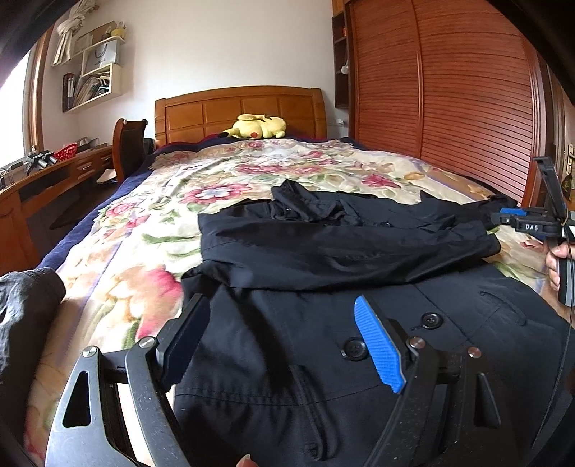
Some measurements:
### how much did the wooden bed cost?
can't tell from a photo

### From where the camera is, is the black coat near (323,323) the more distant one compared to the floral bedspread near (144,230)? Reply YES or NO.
NO

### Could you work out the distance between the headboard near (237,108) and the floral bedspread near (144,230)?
About 152.8 centimeters, straight-line.

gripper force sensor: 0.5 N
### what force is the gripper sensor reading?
0.5 N

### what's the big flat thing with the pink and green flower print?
a floral bedspread

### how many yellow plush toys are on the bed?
There is one.

